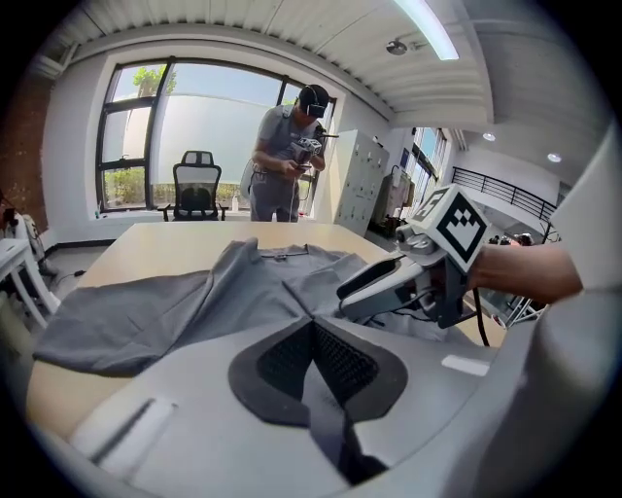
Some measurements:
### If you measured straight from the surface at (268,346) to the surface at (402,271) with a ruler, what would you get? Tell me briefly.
Somewhere around 146 mm.

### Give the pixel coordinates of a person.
(287,157)

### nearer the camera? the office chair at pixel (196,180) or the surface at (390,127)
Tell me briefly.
I'd say the office chair at pixel (196,180).

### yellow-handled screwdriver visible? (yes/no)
no

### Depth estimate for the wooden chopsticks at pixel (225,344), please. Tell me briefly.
This photo doesn't show any wooden chopsticks.

